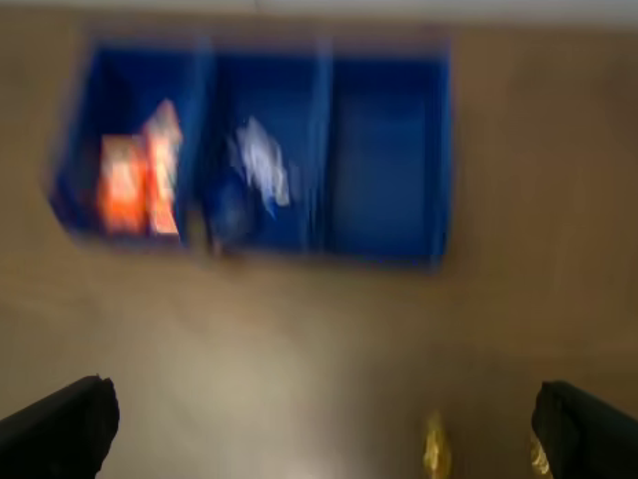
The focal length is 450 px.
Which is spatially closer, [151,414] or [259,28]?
[151,414]

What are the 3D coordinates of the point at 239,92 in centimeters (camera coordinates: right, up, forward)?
(-7.3, 13.5, 41.8)

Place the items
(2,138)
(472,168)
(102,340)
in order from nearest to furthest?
1. (102,340)
2. (472,168)
3. (2,138)

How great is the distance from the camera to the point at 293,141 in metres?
0.427

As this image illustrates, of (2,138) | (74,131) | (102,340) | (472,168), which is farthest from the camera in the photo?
(2,138)

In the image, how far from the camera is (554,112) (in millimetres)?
431

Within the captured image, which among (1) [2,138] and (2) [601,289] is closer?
(2) [601,289]

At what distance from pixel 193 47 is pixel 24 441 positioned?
362 mm

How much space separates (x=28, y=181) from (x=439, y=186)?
37.8 centimetres

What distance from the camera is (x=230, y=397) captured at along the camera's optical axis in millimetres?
357

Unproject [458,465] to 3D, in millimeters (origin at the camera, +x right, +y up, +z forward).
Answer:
(105, -170, 333)

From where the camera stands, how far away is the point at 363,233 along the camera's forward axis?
0.393m

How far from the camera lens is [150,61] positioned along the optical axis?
1.274 ft

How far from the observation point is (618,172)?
0.406 meters

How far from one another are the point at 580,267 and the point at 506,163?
0.113 m

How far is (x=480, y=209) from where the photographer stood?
0.401m

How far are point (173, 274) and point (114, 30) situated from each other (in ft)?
0.946

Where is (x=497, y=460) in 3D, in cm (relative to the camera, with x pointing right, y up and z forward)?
(13.4, -16.6, 33.3)

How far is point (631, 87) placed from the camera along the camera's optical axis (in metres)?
0.436

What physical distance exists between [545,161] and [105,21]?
0.480 meters

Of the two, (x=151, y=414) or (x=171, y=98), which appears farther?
(x=171, y=98)

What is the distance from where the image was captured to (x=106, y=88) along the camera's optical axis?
1.257ft

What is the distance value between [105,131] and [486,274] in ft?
1.134
